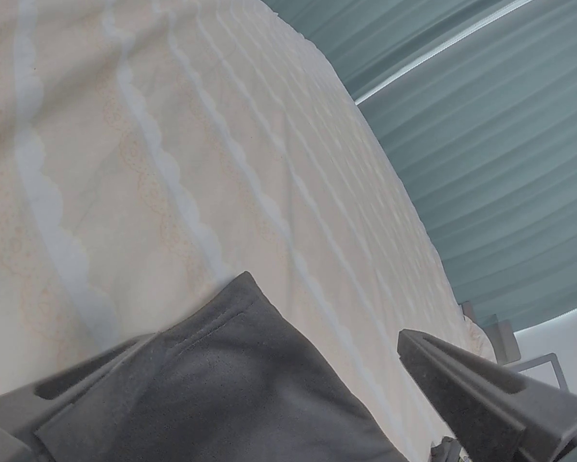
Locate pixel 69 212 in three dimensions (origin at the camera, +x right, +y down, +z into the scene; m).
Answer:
(-0.100, -0.007, 0.091)

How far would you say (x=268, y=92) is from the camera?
1.026ft

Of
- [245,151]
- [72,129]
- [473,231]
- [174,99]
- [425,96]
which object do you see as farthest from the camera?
[473,231]

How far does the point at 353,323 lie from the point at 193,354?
0.176 m

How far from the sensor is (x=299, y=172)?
28.4 centimetres

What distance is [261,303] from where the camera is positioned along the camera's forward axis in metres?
0.160

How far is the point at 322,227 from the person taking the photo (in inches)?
10.74

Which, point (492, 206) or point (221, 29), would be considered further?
point (492, 206)

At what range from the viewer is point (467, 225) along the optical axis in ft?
4.123

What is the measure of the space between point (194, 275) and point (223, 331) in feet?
0.113

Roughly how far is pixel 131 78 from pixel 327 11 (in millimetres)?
1496

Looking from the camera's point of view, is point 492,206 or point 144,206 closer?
point 144,206

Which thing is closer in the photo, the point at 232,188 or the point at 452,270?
the point at 232,188

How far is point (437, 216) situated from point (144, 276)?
151.6 cm

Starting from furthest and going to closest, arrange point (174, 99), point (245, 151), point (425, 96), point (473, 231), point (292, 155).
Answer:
point (473, 231)
point (425, 96)
point (292, 155)
point (245, 151)
point (174, 99)

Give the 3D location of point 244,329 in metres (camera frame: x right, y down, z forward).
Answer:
(-0.026, 0.059, 0.143)

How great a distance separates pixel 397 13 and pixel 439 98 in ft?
1.632

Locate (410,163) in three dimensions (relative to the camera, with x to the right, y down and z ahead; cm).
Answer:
(67.2, -36.1, 127.5)

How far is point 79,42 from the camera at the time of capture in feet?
0.356

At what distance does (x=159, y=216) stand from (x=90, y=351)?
77 millimetres

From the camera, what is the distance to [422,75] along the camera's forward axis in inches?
41.64

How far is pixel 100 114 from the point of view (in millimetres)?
116

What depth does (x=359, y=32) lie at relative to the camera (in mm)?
1086
